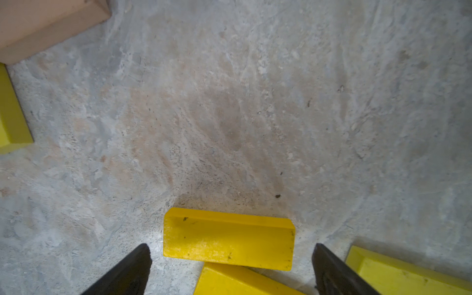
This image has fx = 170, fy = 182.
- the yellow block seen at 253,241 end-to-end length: 0.090 m
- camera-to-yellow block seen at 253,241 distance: 0.115 m
